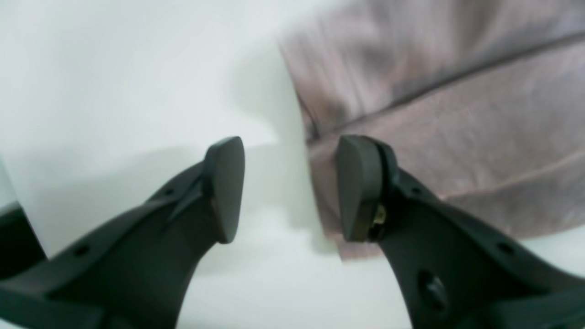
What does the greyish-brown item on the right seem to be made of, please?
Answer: It seems to be made of soft fabric.
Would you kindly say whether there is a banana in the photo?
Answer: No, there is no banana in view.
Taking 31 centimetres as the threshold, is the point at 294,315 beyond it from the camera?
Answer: No
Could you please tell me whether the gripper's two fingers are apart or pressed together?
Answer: The two fingers are apart.
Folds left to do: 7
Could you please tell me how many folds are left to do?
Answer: There are 7 folds left to do.
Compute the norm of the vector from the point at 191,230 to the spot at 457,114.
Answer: 14.3 centimetres
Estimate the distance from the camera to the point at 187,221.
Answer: 7.9 centimetres
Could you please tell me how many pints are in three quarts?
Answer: Six pints
